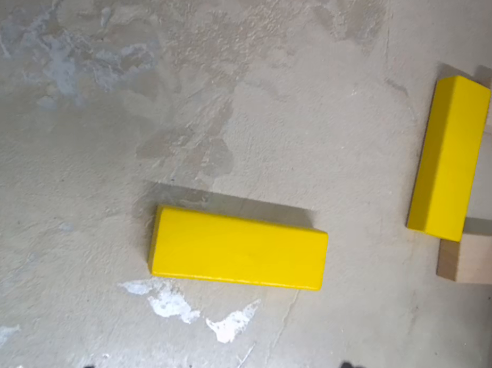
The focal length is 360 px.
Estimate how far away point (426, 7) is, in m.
0.223
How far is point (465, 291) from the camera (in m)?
0.244
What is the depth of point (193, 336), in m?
0.188
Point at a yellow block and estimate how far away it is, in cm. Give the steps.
Pixel: (207, 247)
Opposite edges: (152, 239), (324, 266)
Apparent size = √((324 − 152)² + (266 − 239)²) = 174 px
Real size ≈ 9.1 cm
Distance from the camera = focal length × real size / apparent size = 360 × 9.1 / 174 = 18.8 cm
